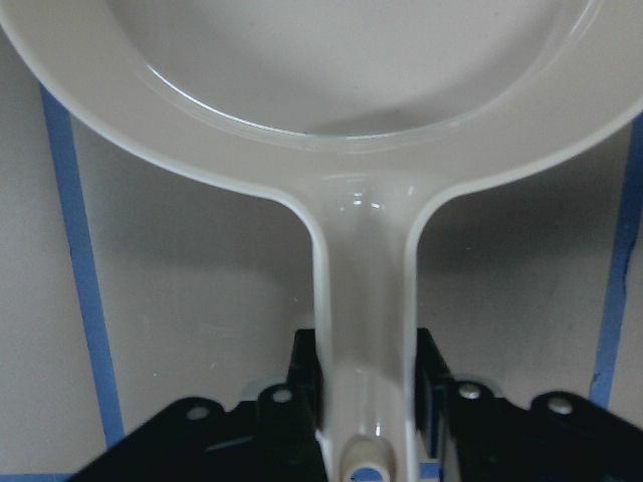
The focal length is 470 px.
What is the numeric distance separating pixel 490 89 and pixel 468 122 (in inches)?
0.60

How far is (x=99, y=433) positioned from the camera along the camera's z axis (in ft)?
0.74

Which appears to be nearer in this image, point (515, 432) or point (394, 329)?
point (515, 432)

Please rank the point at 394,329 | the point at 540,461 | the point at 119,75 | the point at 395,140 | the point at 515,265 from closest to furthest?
1. the point at 540,461
2. the point at 394,329
3. the point at 119,75
4. the point at 395,140
5. the point at 515,265

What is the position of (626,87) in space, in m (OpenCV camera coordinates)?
(0.091, -0.047, 0.144)

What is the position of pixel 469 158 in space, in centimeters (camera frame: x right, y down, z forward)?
(4.7, -2.8, 15.8)

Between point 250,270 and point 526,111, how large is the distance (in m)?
0.13

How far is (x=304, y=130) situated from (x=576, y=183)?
0.384 ft

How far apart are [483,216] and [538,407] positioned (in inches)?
4.43

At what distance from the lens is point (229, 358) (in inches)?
8.55

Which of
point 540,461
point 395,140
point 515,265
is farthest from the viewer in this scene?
point 515,265

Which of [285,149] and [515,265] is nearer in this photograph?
[285,149]

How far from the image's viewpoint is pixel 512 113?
0.571ft

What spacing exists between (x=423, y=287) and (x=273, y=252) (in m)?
0.07

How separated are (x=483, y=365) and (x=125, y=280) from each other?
0.17 meters

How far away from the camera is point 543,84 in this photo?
0.571 feet

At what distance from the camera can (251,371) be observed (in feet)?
0.72

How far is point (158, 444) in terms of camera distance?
0.09 meters

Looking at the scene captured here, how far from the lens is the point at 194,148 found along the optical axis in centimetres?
15.8

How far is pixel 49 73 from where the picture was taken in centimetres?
14.0

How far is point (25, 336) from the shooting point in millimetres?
211

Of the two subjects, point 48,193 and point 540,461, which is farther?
point 48,193

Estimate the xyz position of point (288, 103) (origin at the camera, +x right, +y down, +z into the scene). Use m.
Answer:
(-0.016, -0.053, 0.185)
